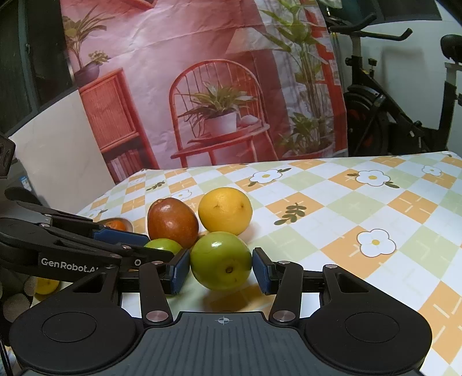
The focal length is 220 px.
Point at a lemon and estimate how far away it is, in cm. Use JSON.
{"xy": [225, 209], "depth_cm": 21.3}
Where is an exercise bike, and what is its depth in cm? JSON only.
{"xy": [381, 128], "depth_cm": 86.2}
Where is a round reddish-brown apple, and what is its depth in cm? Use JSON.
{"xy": [172, 219], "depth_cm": 22.3}
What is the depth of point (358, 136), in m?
1.035
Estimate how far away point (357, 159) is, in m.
0.326
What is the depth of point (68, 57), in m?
0.572
